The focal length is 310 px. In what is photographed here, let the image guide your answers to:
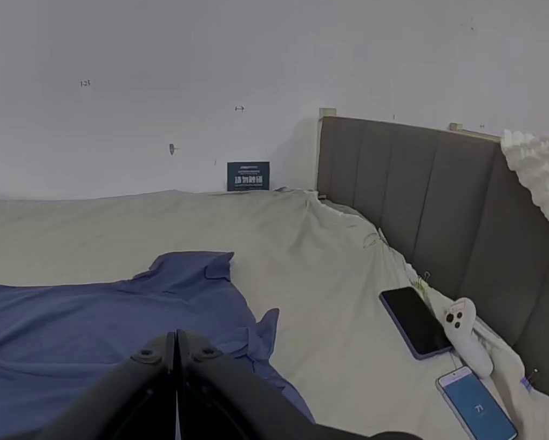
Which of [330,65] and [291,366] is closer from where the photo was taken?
[291,366]

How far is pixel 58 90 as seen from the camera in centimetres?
91.2

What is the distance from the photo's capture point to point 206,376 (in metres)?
0.076

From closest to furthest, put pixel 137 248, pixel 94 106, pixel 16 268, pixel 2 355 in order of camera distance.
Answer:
pixel 2 355 → pixel 16 268 → pixel 137 248 → pixel 94 106

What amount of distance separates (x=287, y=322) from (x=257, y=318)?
0.051m

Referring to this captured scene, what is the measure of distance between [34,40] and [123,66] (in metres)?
0.415

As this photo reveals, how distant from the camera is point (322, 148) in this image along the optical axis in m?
1.169

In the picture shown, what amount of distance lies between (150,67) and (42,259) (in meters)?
0.823

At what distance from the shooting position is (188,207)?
3.211 feet

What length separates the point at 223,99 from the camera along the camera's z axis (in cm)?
112.7

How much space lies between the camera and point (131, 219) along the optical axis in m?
0.845

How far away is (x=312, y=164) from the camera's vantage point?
1.321 meters

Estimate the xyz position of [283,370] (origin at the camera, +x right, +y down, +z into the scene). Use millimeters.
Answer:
(23, 205, 399)

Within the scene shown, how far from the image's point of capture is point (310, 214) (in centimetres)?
93.4

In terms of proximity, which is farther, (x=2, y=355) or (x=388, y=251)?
(x=388, y=251)

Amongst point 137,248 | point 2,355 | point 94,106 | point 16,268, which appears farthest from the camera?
point 94,106

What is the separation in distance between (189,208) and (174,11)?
767mm

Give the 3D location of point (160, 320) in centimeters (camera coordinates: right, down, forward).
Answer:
(-17.8, 16.7, 46.0)

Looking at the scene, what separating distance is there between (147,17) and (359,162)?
93.1 centimetres

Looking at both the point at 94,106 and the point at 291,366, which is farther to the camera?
the point at 94,106

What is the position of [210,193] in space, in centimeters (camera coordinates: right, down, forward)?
(-24.4, -10.0, 115.2)

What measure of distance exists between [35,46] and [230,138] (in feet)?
2.973

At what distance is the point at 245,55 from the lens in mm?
1093
